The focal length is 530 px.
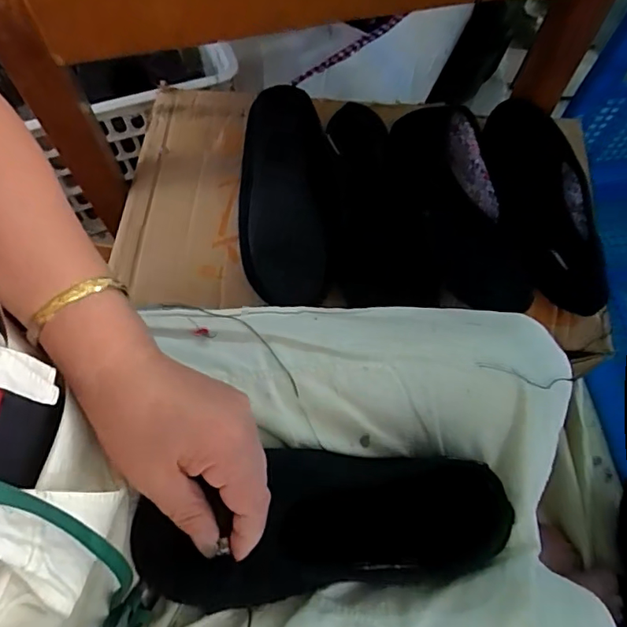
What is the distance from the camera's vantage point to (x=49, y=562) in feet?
0.695

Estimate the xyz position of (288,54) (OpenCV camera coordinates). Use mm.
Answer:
(-49, -512, 1051)

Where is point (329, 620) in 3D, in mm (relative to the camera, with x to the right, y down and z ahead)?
(10, 190, 329)

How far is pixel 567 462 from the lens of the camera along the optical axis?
74.0 centimetres

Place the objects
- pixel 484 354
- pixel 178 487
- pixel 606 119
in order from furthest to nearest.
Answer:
pixel 606 119 → pixel 484 354 → pixel 178 487

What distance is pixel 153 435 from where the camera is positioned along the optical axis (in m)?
0.270

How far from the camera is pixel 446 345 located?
0.404 m

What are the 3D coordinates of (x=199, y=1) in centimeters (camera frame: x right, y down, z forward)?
(-9.1, -24.9, 42.5)

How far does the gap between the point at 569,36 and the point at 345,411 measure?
0.481 metres

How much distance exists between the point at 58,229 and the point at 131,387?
102 mm

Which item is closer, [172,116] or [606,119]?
[172,116]

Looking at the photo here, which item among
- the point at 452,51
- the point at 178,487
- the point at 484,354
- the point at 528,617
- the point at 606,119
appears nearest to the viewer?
the point at 178,487

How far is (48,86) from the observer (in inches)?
18.58

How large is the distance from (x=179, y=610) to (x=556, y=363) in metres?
0.327

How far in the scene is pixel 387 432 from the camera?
38.8cm

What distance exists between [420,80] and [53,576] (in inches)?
38.61

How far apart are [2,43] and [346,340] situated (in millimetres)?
368

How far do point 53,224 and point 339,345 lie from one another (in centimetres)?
20.7

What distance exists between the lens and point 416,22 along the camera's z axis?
2.953 feet

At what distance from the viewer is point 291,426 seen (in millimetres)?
378

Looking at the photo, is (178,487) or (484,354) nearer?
(178,487)

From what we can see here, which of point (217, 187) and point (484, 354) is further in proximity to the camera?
point (217, 187)

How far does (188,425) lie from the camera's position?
0.894 ft
